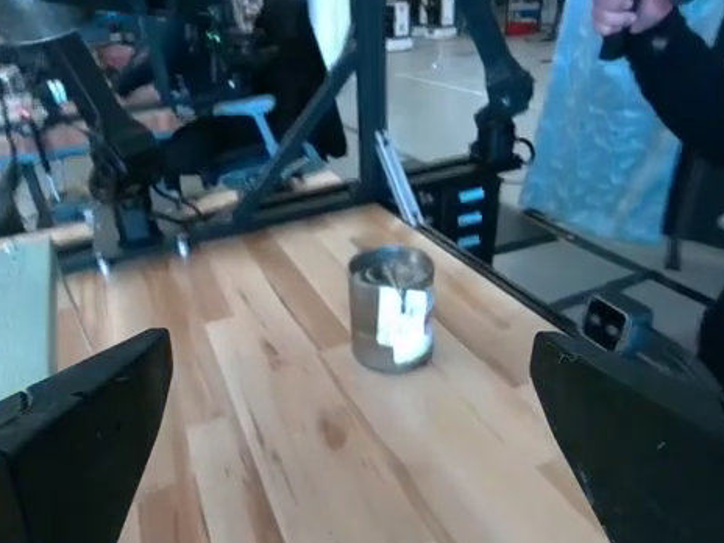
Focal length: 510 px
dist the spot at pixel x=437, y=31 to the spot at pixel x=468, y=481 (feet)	19.9
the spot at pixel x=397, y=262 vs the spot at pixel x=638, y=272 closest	spot at pixel x=397, y=262
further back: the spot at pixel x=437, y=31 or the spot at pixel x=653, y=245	spot at pixel x=437, y=31
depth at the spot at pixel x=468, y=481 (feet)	1.2
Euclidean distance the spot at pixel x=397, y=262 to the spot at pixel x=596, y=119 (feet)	7.9
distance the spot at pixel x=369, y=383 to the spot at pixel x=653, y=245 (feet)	8.4
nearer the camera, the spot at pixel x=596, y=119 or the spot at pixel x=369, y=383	spot at pixel x=369, y=383
